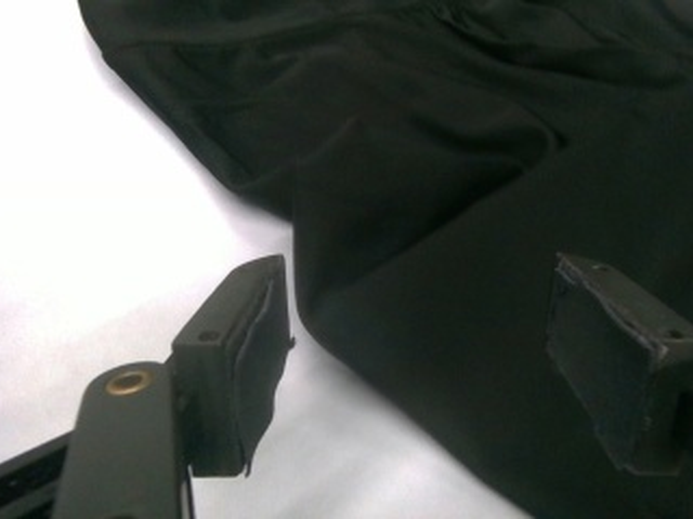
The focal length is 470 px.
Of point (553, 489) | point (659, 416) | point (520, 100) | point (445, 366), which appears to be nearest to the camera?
point (659, 416)

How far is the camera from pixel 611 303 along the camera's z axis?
75 mm

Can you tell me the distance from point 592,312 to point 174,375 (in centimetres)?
6.9

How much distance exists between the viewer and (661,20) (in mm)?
252

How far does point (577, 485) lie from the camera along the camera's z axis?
0.109 m

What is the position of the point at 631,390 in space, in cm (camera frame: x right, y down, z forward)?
(4.3, 2.0, 6.9)

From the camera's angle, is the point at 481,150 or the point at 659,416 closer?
the point at 659,416

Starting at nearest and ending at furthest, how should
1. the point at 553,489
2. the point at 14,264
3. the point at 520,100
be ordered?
the point at 553,489
the point at 14,264
the point at 520,100

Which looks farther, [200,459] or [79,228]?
[79,228]

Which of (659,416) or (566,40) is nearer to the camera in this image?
(659,416)

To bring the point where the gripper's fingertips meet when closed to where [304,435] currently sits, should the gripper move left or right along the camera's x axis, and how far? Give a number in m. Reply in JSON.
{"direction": "left", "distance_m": 0.027}

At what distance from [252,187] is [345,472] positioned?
101mm

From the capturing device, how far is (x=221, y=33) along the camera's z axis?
211 mm

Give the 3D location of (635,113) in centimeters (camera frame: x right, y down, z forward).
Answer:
(13.3, -6.8, 20.8)

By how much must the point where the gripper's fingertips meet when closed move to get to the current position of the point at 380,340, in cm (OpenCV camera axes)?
(-0.6, 1.6, 2.1)

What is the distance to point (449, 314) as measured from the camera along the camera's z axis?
0.144 metres

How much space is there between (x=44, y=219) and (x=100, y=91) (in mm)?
65

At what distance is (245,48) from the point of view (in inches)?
8.23

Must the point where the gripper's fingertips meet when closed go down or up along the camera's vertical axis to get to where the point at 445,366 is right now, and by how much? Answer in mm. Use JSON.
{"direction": "down", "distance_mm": 22}

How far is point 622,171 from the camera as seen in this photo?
0.622 feet

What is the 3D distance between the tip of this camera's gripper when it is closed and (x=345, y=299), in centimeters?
3.4

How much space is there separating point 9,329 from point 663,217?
22.9 centimetres

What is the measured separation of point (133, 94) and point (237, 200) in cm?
7.1

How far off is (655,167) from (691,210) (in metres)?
0.024

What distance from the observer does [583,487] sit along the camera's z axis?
109 mm

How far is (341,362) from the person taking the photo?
140 millimetres

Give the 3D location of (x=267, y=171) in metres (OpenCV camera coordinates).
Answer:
(-0.029, -0.032, 0.176)
